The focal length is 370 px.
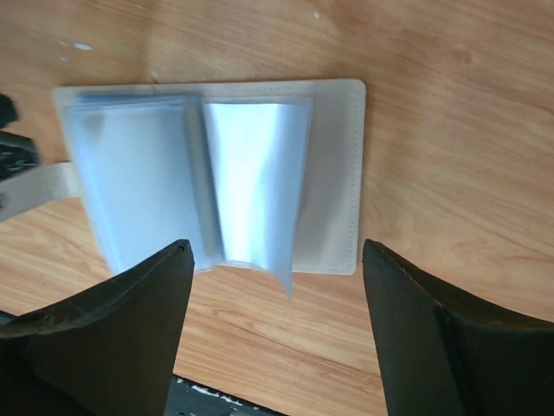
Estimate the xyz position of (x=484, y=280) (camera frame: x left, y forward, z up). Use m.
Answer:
(-0.112, 0.200, -0.039)

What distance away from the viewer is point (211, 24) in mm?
167

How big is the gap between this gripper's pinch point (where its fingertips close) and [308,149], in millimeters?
62

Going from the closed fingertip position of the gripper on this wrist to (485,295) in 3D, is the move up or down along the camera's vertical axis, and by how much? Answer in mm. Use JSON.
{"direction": "down", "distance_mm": 31}

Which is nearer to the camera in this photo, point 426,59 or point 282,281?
point 426,59

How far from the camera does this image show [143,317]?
96mm

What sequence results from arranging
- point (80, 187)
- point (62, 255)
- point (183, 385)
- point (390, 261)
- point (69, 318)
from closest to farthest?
point (69, 318)
point (390, 261)
point (80, 187)
point (62, 255)
point (183, 385)

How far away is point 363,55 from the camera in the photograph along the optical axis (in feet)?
0.531

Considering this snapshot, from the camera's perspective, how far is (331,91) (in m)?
0.170

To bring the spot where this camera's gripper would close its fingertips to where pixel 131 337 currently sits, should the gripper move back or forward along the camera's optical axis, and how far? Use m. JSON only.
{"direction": "back", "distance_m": 0.061}

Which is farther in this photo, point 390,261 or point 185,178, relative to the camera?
point 185,178

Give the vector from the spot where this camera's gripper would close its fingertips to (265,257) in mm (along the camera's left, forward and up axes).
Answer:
(0, 57, -10)

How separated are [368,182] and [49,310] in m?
0.147

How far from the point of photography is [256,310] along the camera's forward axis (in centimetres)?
23.6

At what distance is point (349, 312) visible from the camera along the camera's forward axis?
0.736 ft

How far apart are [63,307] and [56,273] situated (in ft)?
0.658

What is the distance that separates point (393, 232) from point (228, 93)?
111 mm

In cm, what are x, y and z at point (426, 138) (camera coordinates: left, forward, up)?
(-7.0, 17.3, 3.3)

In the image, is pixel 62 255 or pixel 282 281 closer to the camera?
pixel 282 281

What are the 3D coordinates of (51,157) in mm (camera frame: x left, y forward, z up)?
(130, 212, 29)

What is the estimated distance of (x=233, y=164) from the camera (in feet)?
0.613

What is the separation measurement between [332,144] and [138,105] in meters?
0.093

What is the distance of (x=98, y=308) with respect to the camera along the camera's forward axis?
0.265 ft

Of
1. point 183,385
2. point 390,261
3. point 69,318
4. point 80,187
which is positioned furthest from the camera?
point 183,385

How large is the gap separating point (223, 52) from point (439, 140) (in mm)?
108

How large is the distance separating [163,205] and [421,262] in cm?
14.2

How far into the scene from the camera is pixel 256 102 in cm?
17.7
